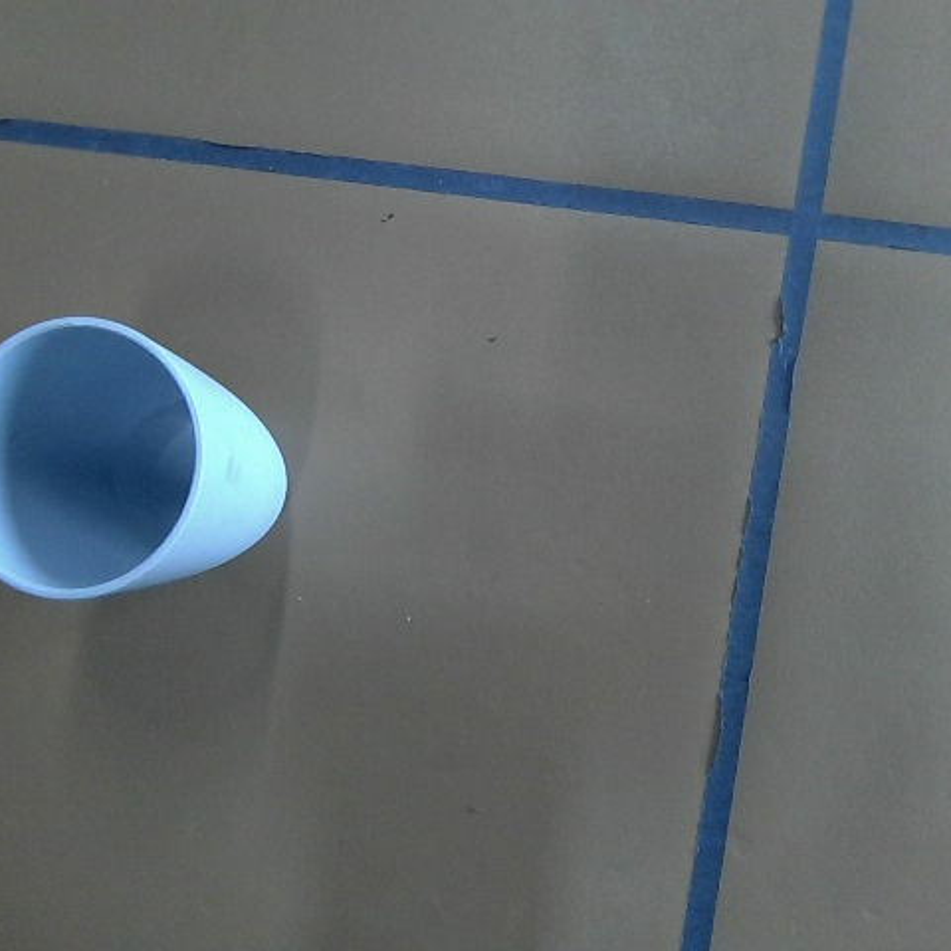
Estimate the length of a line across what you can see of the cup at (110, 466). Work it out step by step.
Actual size ≈ 7.8 cm
Opposite edges: (71, 318), (142, 586)
Size in pixels = √((142 − 71)² + (586 − 318)²) = 277 px
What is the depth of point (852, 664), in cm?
32.8
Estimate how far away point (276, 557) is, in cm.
35.5
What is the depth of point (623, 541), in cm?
34.1
